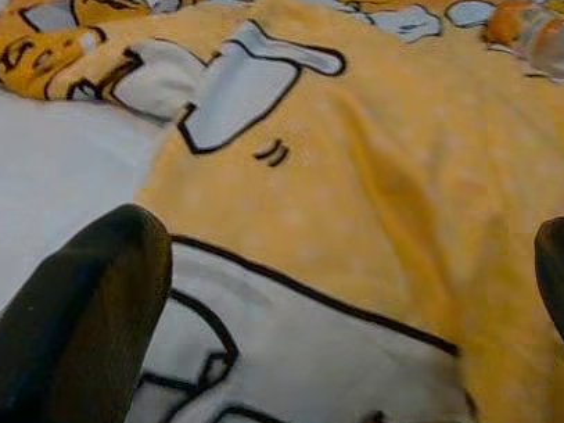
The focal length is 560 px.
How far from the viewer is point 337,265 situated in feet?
1.023

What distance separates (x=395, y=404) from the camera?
0.310 m

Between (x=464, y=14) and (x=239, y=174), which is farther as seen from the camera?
(x=464, y=14)

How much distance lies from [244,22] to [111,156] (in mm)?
157

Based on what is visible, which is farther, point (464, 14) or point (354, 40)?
point (464, 14)

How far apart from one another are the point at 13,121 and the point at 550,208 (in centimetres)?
39.9

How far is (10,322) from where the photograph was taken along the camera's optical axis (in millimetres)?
67

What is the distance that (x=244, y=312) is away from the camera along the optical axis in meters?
0.297

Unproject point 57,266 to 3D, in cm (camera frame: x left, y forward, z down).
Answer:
(3.0, 7.7, 0.7)

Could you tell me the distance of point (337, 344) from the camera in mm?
301

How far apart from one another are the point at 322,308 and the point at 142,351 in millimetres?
215

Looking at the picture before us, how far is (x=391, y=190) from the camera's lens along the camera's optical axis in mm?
331

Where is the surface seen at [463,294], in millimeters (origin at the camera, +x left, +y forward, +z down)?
(-99, 305, 45)

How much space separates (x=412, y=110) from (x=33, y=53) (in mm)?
357

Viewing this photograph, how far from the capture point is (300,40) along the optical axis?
44.2cm

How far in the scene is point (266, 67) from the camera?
40.8 centimetres

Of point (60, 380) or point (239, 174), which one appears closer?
point (60, 380)

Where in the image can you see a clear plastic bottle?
(559, 45)
